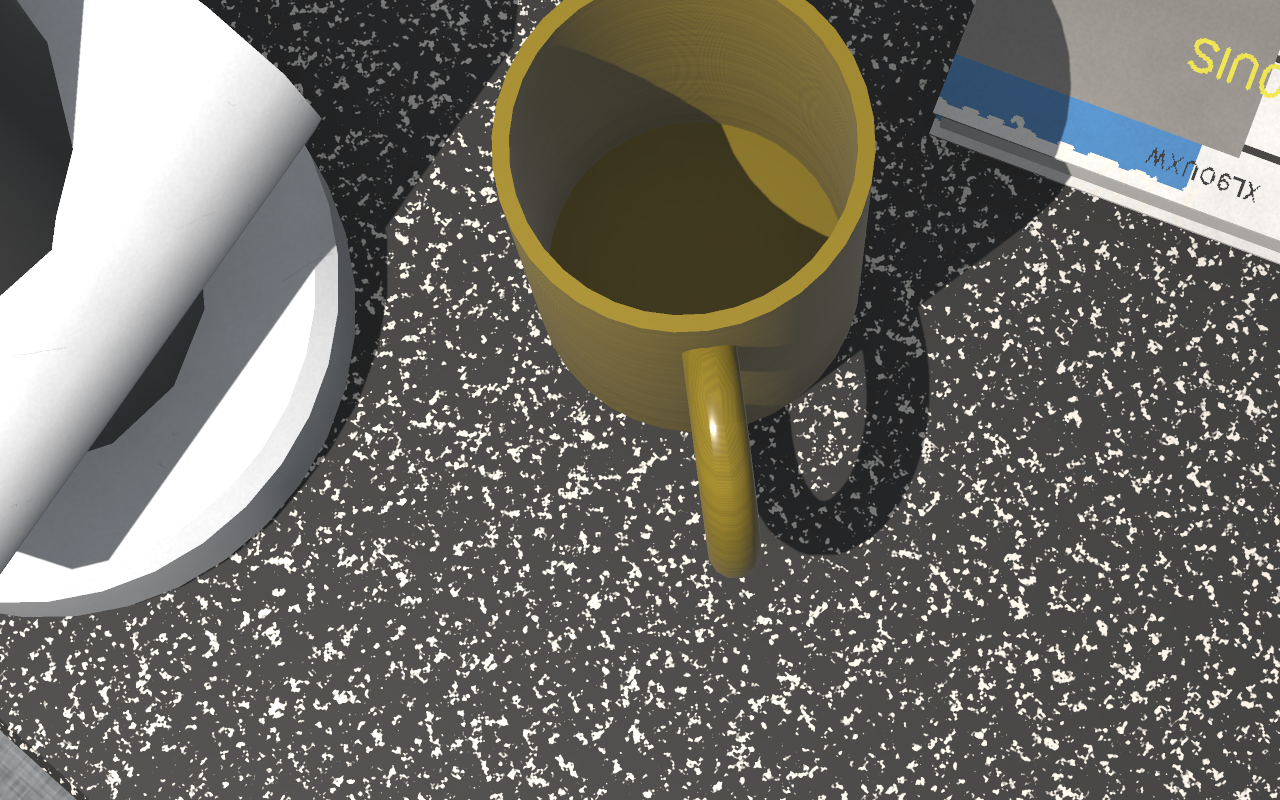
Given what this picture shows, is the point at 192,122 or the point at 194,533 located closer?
the point at 192,122

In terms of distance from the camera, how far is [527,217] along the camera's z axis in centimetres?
64.3

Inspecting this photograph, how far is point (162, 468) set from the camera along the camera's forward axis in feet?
2.197

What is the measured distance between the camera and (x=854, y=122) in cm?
60.5

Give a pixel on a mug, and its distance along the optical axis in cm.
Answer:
(690, 216), 70.5 cm

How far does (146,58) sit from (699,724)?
0.639 feet

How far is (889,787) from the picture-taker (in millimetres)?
689

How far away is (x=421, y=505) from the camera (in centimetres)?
70.2

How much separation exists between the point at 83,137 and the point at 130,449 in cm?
11.5

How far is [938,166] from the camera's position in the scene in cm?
70.9

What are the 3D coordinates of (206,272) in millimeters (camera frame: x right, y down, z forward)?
(-75, -22, 602)

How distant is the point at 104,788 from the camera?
2.280 feet

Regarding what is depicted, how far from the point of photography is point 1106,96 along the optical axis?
2.268 feet

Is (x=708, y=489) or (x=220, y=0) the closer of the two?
(x=708, y=489)

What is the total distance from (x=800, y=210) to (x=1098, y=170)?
0.061m

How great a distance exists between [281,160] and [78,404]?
56 mm

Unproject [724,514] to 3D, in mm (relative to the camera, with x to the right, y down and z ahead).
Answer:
(15, 20, 612)

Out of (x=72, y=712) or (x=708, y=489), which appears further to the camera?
(x=72, y=712)
